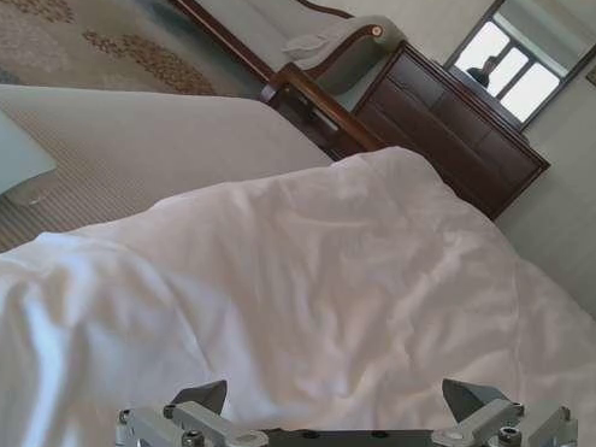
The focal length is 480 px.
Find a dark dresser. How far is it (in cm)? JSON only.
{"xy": [417, 105], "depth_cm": 290.4}
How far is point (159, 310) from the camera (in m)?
0.326
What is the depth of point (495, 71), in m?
3.088
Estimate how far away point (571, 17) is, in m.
2.858
